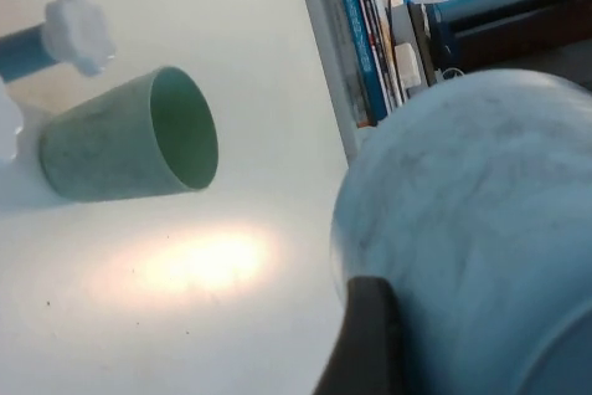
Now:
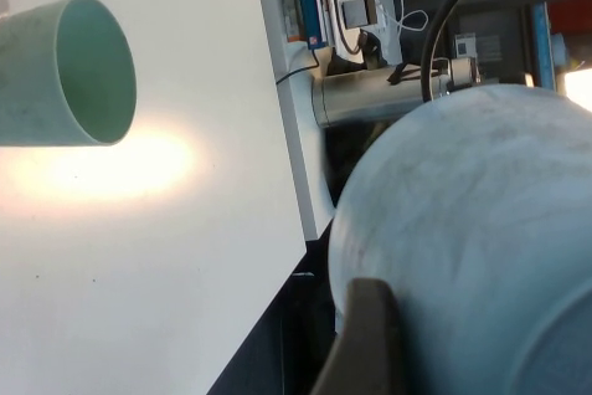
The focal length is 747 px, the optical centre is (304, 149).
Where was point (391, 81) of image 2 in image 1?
hidden
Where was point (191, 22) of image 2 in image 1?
[265, 109]
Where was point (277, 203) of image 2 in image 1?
hidden
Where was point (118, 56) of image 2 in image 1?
[201, 119]
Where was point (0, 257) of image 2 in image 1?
[105, 305]
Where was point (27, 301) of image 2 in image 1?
[129, 346]
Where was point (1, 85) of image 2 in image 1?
[106, 142]
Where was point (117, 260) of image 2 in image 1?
[207, 317]
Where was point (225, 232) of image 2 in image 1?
[307, 302]
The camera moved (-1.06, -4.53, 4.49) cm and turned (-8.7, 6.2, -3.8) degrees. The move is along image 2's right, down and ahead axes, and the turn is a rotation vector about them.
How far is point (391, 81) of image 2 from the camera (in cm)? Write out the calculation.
Match in image 1: hidden, so can't triangulate
Depth by eye ≈ 105.1 cm
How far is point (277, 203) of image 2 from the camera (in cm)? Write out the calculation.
Match in image 1: hidden, so can't triangulate
Depth by eye ≈ 90.6 cm
